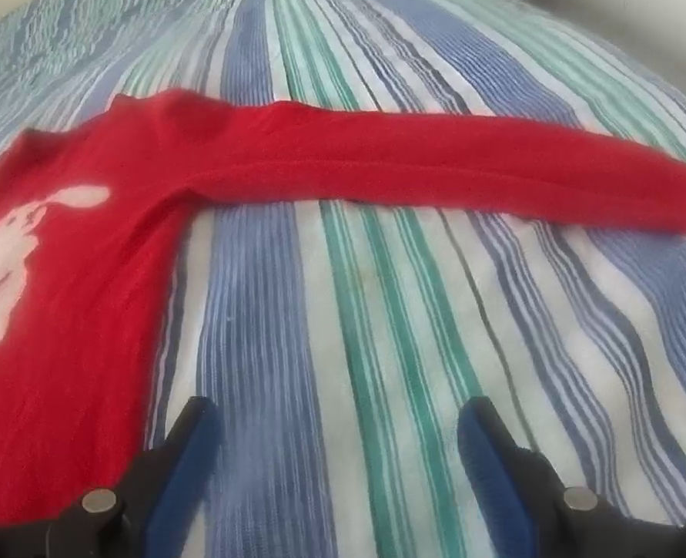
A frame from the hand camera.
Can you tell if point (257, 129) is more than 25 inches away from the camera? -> No
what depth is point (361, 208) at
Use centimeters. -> 25.8 centimeters
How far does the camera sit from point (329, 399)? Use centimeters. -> 18.3 centimeters
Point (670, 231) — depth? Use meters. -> 0.204 meters
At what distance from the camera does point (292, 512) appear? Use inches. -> 6.1 inches
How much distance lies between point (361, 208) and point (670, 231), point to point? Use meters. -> 0.171 meters
